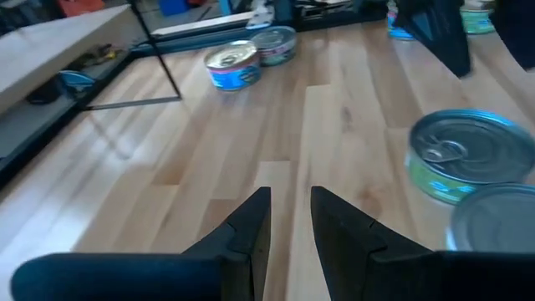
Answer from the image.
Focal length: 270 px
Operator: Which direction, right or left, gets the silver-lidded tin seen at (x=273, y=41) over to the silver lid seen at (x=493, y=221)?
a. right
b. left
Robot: a. right
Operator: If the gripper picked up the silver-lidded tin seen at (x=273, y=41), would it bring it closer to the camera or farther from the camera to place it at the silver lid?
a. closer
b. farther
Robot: a. closer
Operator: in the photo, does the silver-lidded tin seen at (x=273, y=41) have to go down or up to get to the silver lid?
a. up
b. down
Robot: b. down
